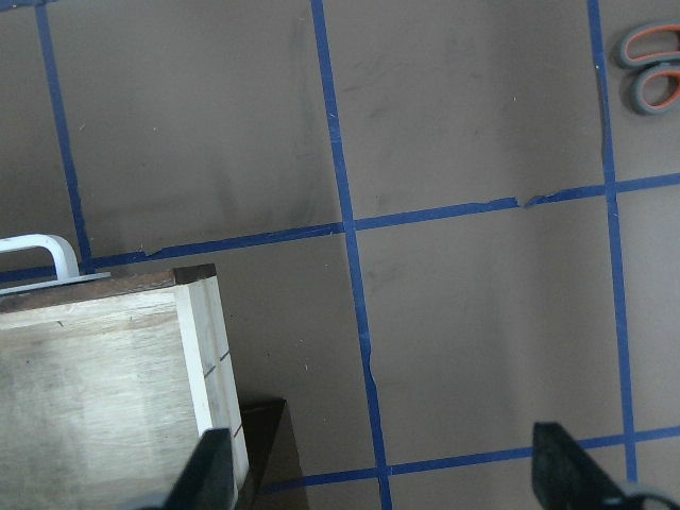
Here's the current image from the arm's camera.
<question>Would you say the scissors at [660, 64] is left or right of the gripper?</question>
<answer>right</answer>
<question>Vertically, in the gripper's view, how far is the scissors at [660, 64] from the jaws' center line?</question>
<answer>19.6 centimetres up</answer>
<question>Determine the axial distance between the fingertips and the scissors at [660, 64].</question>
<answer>28.8 centimetres</answer>
